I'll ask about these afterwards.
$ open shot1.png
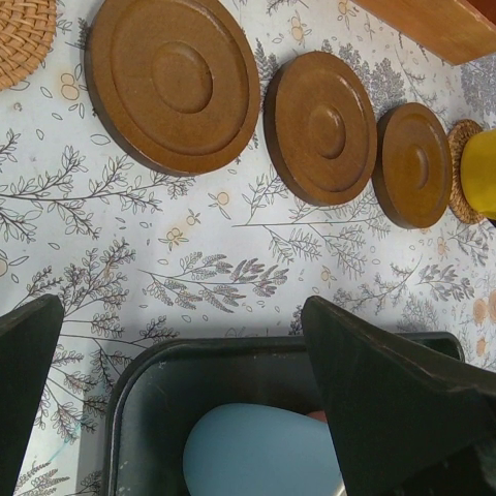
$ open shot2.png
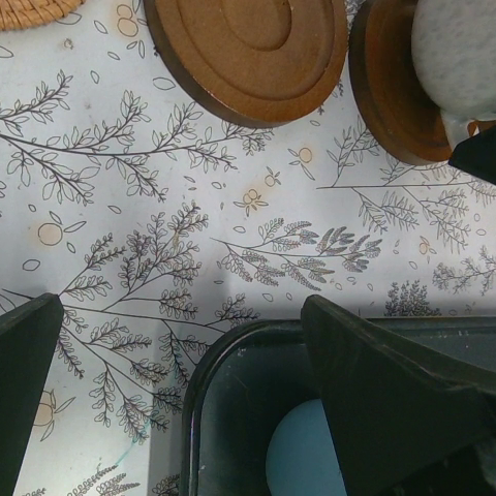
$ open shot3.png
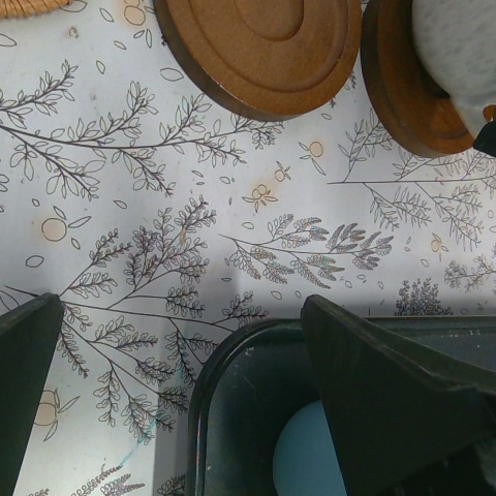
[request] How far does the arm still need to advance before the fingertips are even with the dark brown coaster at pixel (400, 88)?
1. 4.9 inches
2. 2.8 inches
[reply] 1
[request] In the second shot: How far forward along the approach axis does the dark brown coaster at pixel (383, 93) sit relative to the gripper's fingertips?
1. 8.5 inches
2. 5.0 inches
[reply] 2
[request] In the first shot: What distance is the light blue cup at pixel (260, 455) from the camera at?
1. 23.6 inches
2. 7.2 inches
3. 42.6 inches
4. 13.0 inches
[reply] 2
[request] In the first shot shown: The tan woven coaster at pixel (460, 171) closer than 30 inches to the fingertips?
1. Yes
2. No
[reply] 1
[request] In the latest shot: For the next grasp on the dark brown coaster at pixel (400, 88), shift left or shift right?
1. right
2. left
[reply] 1
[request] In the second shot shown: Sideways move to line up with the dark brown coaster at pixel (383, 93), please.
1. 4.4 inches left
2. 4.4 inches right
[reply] 2
